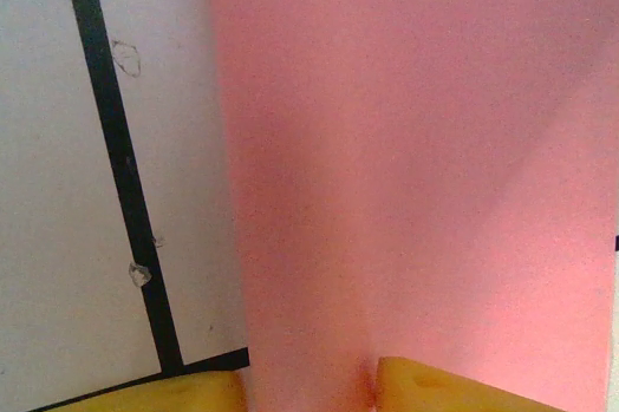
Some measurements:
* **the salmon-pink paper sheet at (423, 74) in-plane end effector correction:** 24 mm right, 56 mm up
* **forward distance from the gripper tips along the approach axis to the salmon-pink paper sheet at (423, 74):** 22 mm
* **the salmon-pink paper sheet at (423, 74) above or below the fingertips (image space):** above
